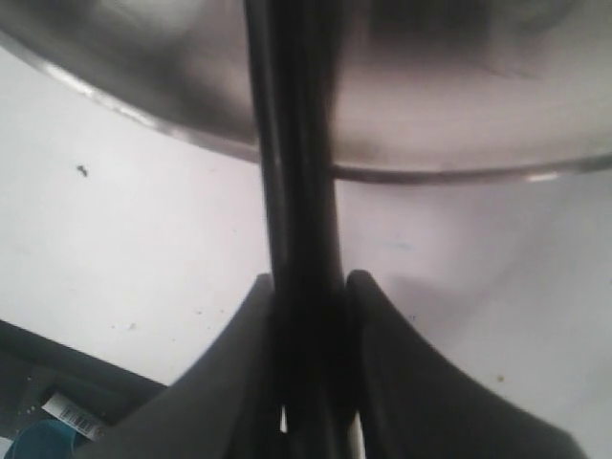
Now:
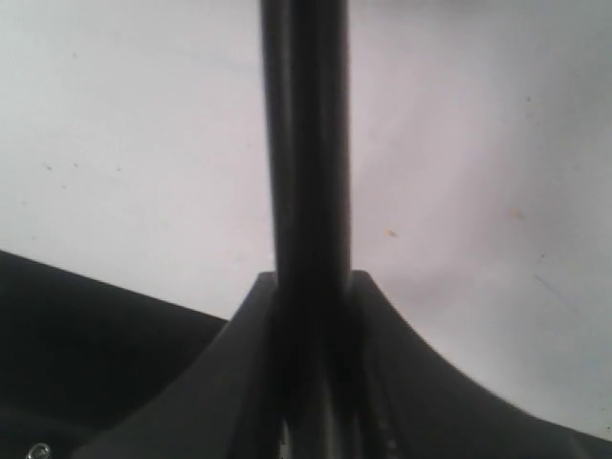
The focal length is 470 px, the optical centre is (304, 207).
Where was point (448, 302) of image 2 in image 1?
out of view
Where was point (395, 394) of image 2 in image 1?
on the gripper
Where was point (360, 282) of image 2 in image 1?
on the gripper
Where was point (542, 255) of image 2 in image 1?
out of view
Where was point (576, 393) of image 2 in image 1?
out of view
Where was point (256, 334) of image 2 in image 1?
on the gripper
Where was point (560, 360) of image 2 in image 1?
out of view
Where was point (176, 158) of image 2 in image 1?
hidden
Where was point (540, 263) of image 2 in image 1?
out of view
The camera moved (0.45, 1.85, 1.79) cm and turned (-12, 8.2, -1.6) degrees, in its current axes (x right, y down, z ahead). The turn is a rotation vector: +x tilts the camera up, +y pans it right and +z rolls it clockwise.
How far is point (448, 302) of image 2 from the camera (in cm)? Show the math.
In image 1: out of view, so can't triangulate
Estimated depth ≈ 15.5 cm
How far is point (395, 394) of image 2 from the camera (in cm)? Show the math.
In image 1: it moves with the camera, so can't triangulate
Estimated depth ≈ 6.8 cm
